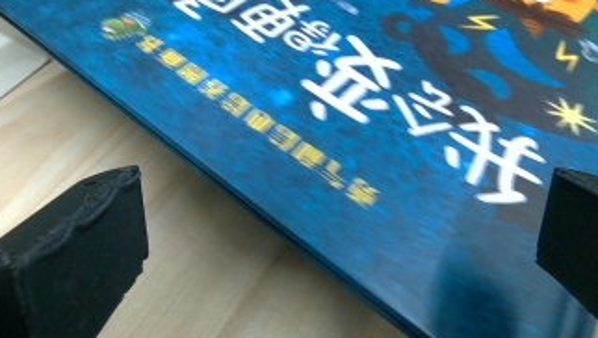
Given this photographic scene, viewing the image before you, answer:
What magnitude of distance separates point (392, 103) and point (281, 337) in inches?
3.31

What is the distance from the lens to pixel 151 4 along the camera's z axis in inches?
6.03

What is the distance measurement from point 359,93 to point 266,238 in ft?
0.20

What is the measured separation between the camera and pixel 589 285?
7.6 cm

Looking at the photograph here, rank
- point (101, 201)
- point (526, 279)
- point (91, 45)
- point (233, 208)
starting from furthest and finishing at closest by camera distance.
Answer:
point (233, 208) → point (91, 45) → point (526, 279) → point (101, 201)

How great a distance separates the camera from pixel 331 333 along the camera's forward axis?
135 mm

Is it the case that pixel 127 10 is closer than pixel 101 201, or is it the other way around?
pixel 101 201

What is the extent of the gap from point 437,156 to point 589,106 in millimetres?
73

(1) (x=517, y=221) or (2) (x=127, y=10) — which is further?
(2) (x=127, y=10)

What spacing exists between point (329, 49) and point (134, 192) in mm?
94

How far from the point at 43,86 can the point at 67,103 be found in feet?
0.05

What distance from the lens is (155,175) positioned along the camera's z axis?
0.507 ft

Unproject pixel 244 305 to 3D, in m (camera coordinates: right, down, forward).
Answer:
(-0.018, 0.045, 0.136)

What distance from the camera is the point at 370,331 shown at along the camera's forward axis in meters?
0.14

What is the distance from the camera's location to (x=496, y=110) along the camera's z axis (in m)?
0.13

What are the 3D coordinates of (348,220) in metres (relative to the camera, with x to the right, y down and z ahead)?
(0.012, 0.012, 0.099)

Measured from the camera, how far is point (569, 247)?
0.260 feet

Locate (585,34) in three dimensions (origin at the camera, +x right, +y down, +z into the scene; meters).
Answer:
(0.128, -0.060, 0.173)

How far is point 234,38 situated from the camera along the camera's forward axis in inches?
5.69

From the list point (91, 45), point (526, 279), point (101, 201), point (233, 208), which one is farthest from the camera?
point (233, 208)

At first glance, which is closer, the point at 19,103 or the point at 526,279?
the point at 526,279

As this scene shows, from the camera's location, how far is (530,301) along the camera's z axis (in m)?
0.09

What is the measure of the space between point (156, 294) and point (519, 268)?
0.351 feet
